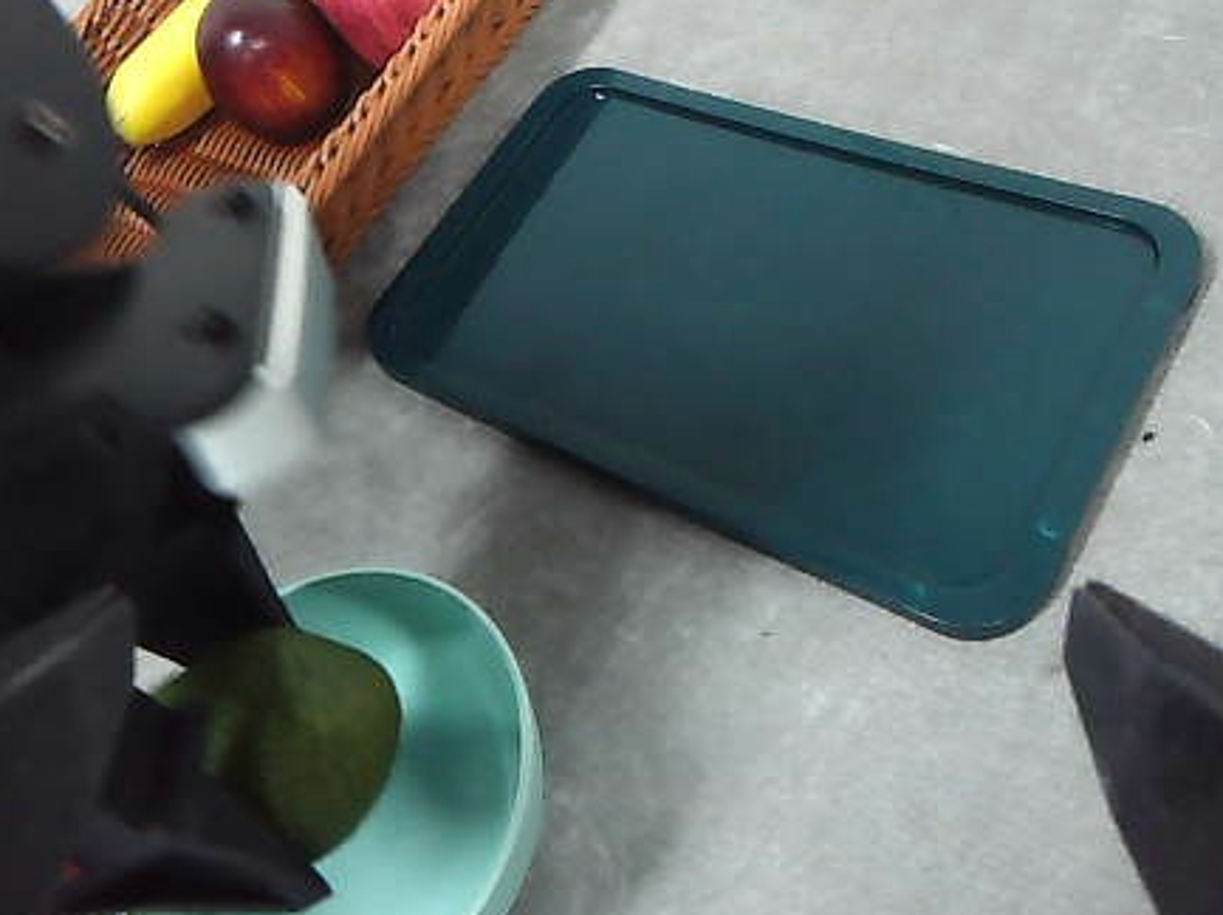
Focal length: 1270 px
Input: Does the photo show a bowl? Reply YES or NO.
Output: YES
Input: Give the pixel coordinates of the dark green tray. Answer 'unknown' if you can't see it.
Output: <803, 329>
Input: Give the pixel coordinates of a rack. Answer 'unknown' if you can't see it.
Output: unknown
